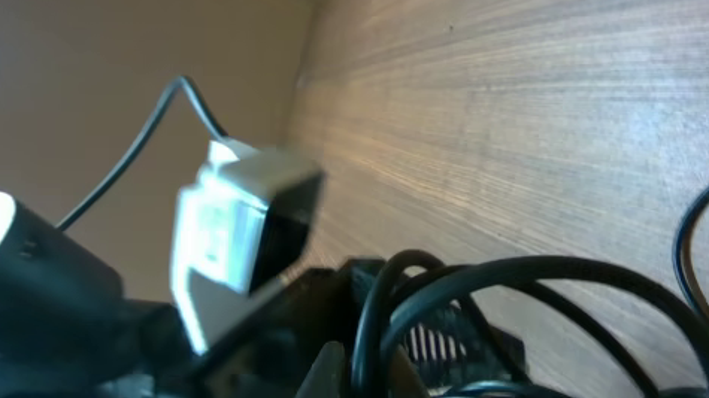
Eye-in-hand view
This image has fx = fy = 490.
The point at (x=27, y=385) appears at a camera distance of 19.5cm.
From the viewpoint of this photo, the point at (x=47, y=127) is 83.4cm away.
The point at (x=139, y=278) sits 95.2cm from the camera.
